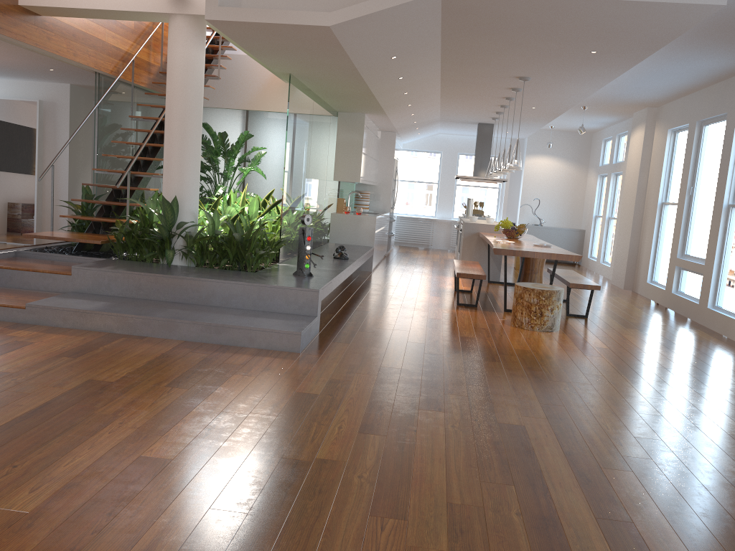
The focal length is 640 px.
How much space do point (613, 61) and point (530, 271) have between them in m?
3.81

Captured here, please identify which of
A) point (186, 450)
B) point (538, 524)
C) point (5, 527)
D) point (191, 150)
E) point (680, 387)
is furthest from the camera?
point (191, 150)

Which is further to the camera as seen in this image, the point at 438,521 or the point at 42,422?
the point at 42,422

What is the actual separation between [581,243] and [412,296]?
22.5 feet

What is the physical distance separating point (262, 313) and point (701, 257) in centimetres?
532

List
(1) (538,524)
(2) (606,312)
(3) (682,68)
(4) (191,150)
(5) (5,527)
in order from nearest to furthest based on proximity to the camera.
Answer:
(5) (5,527) < (1) (538,524) < (4) (191,150) < (3) (682,68) < (2) (606,312)

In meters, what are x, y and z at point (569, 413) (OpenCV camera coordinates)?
(1.17, 0.80, 3.68)

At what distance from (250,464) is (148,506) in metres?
0.50

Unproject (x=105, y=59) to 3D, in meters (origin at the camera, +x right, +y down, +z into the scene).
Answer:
(-2.96, -2.44, 7.21)

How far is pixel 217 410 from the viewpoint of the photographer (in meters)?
3.28

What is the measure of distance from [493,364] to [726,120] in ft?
14.5

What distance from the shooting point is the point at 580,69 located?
625 cm

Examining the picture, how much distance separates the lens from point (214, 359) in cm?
422

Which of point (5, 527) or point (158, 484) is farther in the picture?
point (158, 484)

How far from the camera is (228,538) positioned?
6.98ft

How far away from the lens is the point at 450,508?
96.6 inches

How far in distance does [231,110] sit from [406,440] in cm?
804

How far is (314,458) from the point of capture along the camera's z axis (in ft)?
9.21

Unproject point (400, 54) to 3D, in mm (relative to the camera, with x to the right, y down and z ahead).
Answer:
(297, -1968, 5656)

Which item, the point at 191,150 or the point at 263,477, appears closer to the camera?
the point at 263,477

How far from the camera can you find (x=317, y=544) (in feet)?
6.98

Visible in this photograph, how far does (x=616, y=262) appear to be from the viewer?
33.2ft

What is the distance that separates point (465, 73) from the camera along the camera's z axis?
273 inches
